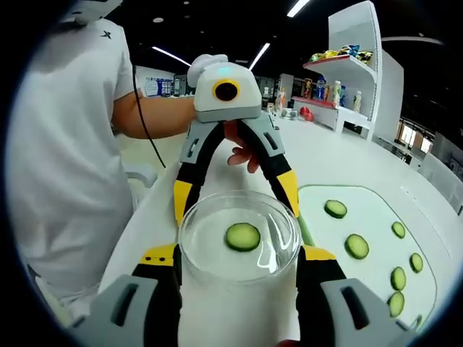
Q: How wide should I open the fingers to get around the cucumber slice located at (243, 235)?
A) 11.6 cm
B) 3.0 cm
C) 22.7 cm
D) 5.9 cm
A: B) 3.0 cm
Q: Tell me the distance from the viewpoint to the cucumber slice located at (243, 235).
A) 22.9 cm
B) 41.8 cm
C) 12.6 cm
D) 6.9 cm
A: C) 12.6 cm
